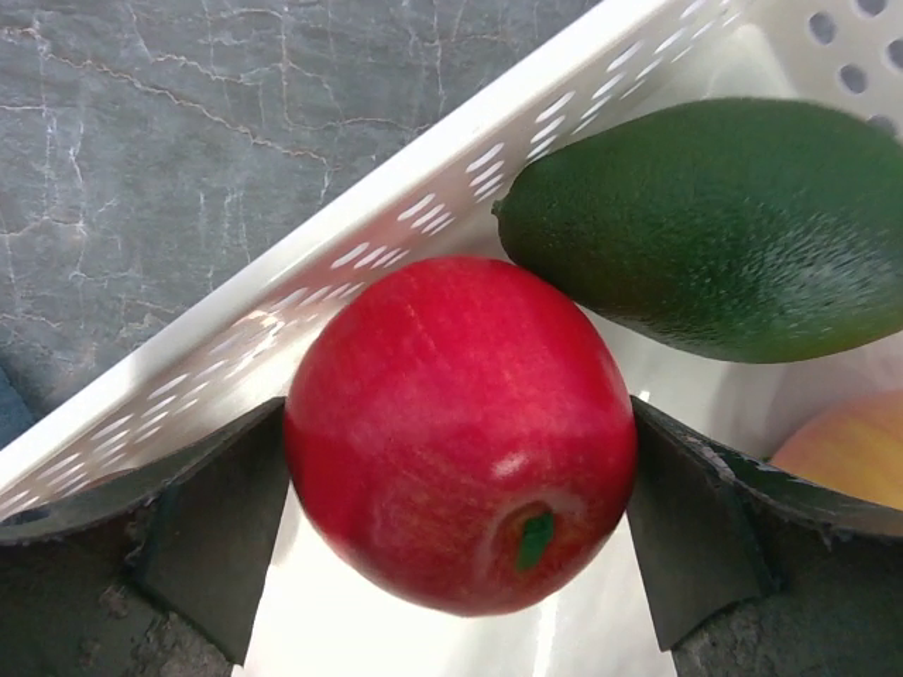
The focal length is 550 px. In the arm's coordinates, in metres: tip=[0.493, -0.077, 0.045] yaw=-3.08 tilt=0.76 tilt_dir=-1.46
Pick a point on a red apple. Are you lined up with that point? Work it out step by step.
Red apple: pixel (462, 433)
Spot straight below the gripper: (451, 408)
Offset right in the image ≈ 0.005 m
Offset up in the image ≈ 0.009 m (measured parallel to the ground, though from here the point appears below the landing spot)
Image right, in the arm's axes = (cos(yaw), sin(yaw)) = (cos(-3.08), sin(-3.08)) = (-0.998, -0.062)
Image up, in the arm's axes = (-sin(yaw), cos(yaw)) = (0.062, -0.998)
Move = offset right · image right + offset up · image up = 0.005 · (-0.998, -0.062) + 0.009 · (0.062, -0.998) = (-0.004, -0.009) m
Goal = tip + move = (0.493, -0.077) + (-0.004, -0.009) = (0.489, -0.086) m
Distance to move = √((-0.004)² + (-0.009)²) = 0.010 m
Lined up (within 0.02 m)? 0.010 < 0.02, so yes
